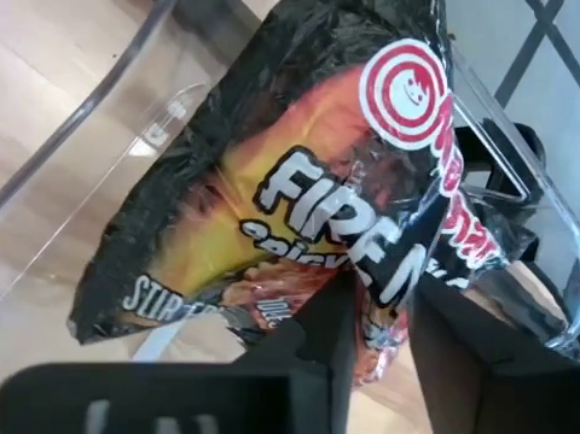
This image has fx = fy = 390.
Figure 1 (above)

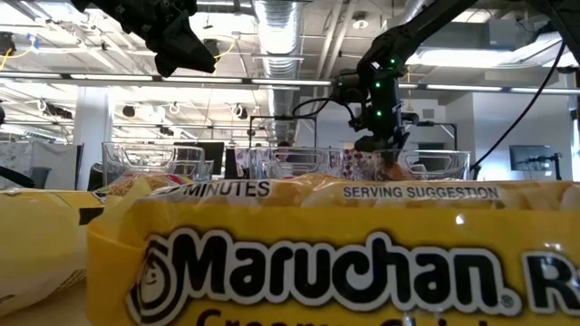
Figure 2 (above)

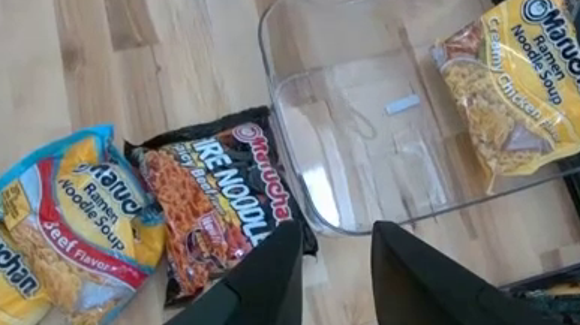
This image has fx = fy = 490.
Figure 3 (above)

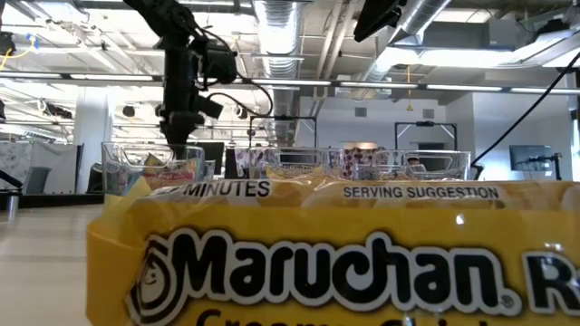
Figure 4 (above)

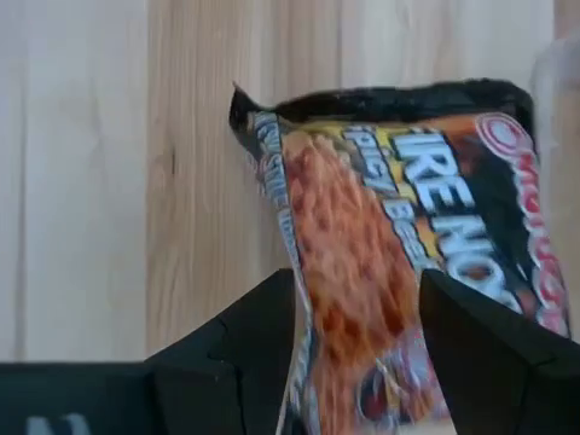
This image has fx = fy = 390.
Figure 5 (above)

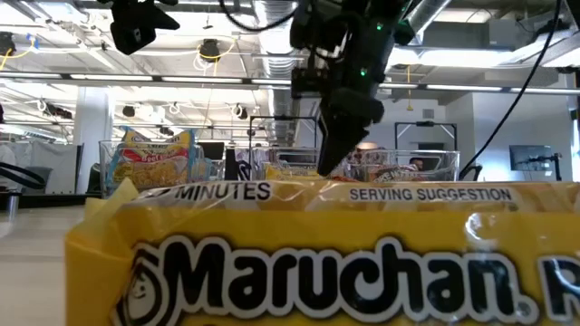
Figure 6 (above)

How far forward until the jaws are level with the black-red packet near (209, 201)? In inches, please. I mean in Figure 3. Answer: 8.8 inches
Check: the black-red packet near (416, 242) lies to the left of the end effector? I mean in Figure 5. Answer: no
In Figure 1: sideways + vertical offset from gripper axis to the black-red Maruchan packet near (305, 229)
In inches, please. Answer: left by 0.8 inches, up by 0.8 inches
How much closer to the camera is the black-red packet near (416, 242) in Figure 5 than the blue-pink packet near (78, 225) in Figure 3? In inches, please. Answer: 8.5 inches
